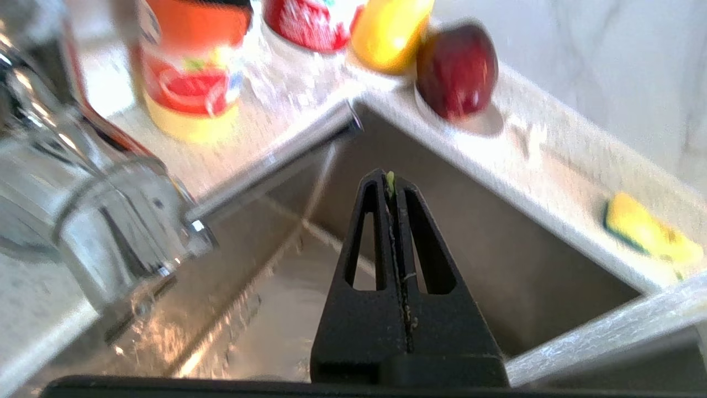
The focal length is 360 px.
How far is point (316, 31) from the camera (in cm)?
23.9
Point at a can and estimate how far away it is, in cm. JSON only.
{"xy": [188, 72], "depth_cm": 20.3}
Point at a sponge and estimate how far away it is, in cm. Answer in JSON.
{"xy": [646, 232], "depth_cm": 36.0}
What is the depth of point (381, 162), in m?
0.412
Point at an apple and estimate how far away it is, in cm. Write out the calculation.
Pixel: (456, 69)
Endpoints: (437, 32), (478, 112)
Apparent size = √((478 − 437)² + (112 − 32)²) = 90 px
Physical size ≈ 9.0 cm
Distance from the camera = focal length × physical size / apparent size = 360 × 9.0 / 90 = 36.0 cm
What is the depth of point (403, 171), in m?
0.407
